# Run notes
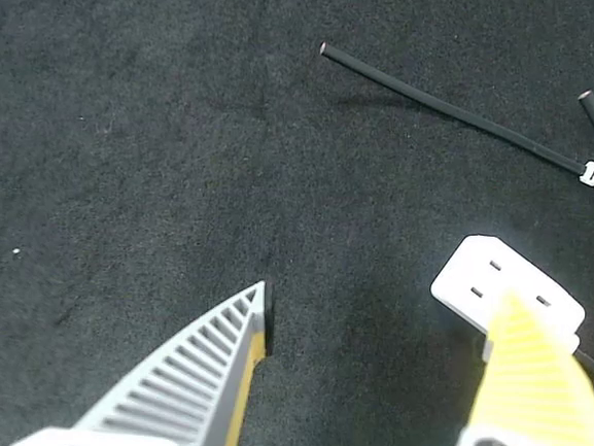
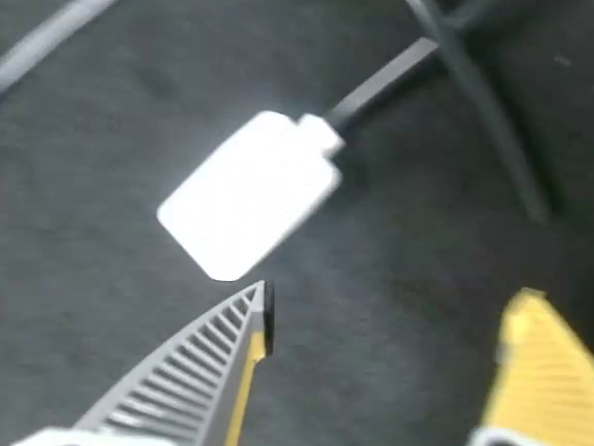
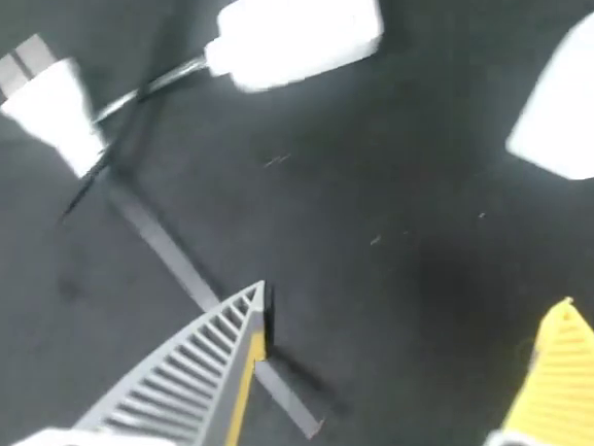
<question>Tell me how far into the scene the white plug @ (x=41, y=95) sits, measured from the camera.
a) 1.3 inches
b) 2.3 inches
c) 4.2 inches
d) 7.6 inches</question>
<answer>d)</answer>
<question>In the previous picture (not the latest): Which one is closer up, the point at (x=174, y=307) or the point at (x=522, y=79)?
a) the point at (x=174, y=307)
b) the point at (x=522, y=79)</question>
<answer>b)</answer>
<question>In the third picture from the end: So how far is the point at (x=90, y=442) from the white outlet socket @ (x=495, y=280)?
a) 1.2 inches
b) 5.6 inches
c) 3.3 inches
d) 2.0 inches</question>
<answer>b)</answer>
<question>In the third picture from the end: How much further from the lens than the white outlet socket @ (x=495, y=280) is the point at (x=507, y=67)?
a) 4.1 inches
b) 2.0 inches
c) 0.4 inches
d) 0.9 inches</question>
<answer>b)</answer>
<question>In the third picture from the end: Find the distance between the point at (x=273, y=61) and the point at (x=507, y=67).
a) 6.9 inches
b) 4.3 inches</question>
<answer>b)</answer>
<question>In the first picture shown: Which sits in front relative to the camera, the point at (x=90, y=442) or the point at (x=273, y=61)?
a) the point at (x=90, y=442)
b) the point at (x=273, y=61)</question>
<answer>a)</answer>
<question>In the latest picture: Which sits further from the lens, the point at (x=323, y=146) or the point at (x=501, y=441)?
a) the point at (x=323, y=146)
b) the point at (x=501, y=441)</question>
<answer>a)</answer>
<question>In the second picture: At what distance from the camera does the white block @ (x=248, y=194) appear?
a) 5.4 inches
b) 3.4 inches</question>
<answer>a)</answer>
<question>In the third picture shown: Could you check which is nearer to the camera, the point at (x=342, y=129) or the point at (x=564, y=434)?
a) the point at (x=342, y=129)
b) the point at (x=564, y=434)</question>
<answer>b)</answer>
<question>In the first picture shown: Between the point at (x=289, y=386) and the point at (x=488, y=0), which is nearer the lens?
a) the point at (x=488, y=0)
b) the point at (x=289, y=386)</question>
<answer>b)</answer>
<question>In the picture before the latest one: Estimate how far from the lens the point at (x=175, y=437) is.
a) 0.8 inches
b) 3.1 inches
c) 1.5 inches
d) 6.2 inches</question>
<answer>b)</answer>
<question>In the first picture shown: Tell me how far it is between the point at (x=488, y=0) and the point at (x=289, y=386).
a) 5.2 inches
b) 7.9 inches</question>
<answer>b)</answer>
